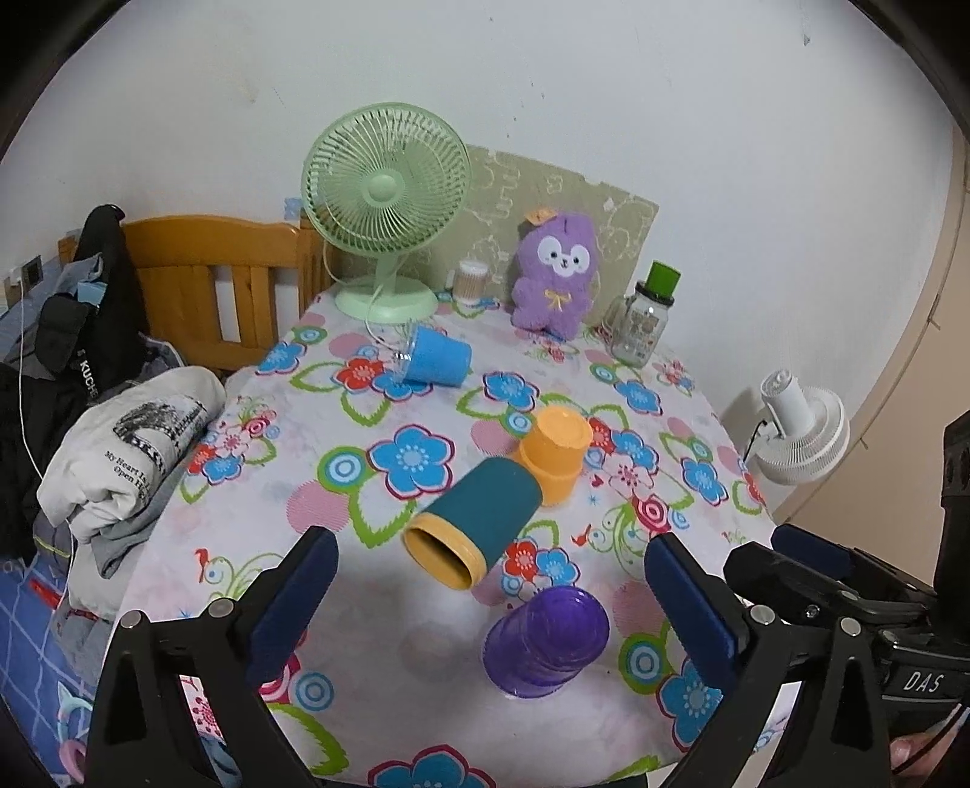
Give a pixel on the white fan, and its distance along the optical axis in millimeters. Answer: (799, 434), 653 millimeters
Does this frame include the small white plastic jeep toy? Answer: no
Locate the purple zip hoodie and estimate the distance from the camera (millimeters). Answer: not found
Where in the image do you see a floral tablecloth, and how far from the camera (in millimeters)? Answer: (376, 606), 240 millimeters
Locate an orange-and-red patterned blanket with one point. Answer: not in this picture
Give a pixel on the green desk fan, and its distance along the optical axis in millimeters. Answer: (384, 200), 380 millimeters
